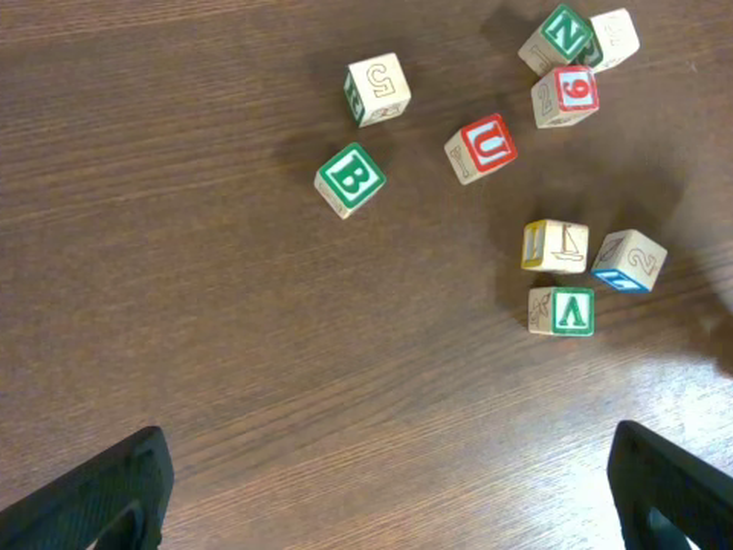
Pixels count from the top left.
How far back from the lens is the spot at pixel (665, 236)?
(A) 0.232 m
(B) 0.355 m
B
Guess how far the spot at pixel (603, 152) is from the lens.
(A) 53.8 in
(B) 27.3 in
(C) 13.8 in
C
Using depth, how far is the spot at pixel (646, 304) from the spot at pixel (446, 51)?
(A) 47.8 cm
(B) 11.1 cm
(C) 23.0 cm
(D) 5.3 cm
C
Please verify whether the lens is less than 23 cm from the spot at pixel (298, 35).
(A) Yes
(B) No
B
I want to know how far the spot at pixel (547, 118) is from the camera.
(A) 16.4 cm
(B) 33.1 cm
B
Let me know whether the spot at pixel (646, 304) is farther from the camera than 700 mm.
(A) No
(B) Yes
A
